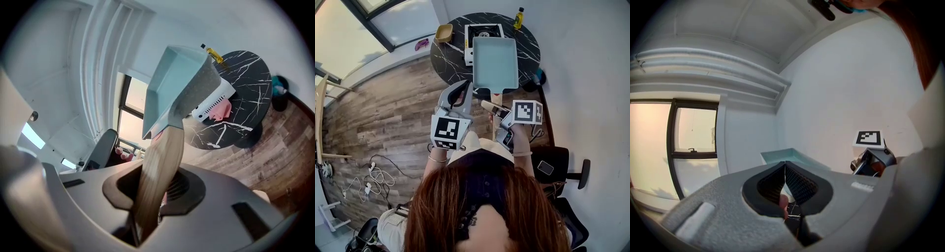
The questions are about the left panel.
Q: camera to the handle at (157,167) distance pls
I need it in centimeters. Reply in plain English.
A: The range from the camera to the handle at (157,167) is 5.9 centimeters.
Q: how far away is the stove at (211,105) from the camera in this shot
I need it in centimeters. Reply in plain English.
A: The range from the camera to the stove at (211,105) is 32.8 centimeters.
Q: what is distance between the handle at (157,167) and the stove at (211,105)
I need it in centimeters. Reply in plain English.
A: The 3D distance between the handle at (157,167) and the stove at (211,105) comes to 40.9 centimeters.
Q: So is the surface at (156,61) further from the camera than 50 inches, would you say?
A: No
